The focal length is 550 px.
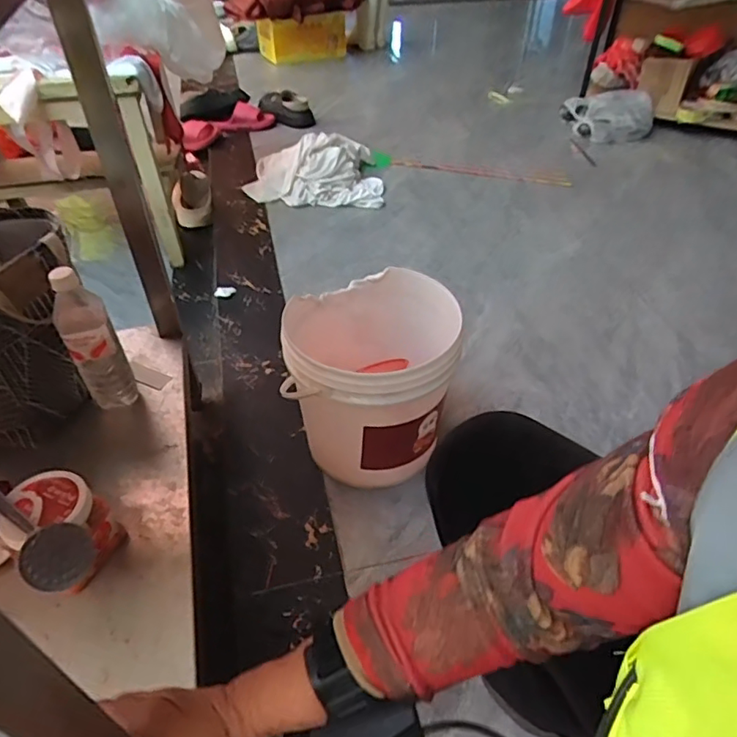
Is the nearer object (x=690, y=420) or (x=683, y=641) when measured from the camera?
(x=683, y=641)

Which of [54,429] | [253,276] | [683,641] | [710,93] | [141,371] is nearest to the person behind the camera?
[683,641]

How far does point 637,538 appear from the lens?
24.8cm

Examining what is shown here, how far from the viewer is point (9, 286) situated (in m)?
0.692

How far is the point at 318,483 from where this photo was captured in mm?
910

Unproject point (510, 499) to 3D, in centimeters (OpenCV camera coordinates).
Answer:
(12.1, 11.1, 46.6)

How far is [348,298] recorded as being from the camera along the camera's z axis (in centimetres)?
91.8

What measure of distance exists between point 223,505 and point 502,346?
694 mm

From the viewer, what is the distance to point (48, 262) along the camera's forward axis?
0.747 metres

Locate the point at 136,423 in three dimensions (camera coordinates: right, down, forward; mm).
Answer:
(-349, 82, 827)

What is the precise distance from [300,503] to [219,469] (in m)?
0.162

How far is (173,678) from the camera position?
1.792 ft

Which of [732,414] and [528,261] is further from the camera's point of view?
[528,261]

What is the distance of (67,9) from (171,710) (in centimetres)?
73.8

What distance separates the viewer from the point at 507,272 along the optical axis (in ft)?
4.719

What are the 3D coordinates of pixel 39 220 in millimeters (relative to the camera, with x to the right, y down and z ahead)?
(-490, -220, 818)

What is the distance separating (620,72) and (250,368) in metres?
2.203

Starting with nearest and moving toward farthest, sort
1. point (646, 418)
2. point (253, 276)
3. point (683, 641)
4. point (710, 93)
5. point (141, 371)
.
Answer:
point (683, 641)
point (141, 371)
point (646, 418)
point (253, 276)
point (710, 93)

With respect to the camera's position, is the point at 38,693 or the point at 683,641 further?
the point at 38,693

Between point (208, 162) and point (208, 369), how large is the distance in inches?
46.87

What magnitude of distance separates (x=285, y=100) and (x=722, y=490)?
243.6 cm

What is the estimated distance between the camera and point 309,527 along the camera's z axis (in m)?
0.847

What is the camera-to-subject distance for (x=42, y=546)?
0.549 meters
